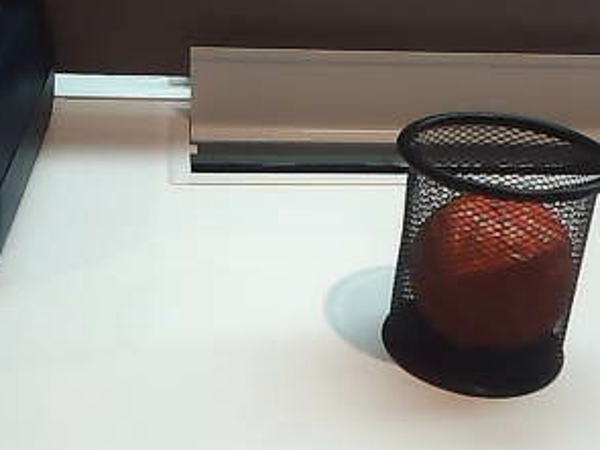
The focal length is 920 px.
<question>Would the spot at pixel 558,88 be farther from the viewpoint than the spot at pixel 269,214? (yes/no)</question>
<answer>Yes.</answer>
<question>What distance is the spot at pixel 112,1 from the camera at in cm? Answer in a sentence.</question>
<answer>The spot at pixel 112,1 is at a depth of 66 cm.</answer>
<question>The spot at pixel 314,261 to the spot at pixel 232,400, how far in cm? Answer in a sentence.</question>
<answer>The distance from the spot at pixel 314,261 to the spot at pixel 232,400 is 13 cm.</answer>
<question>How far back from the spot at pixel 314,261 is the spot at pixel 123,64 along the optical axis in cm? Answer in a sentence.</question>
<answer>The camera's distance to the spot at pixel 123,64 is greater than its distance to the spot at pixel 314,261 by 19 cm.</answer>
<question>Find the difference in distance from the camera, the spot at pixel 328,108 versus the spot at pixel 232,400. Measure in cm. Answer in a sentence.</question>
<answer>The spot at pixel 328,108 is more remote from the camera than the spot at pixel 232,400 by 29 cm.</answer>
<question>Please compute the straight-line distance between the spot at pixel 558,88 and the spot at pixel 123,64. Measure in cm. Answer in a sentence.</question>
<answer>The segment joining the spot at pixel 558,88 and the spot at pixel 123,64 has a length of 32 cm.</answer>
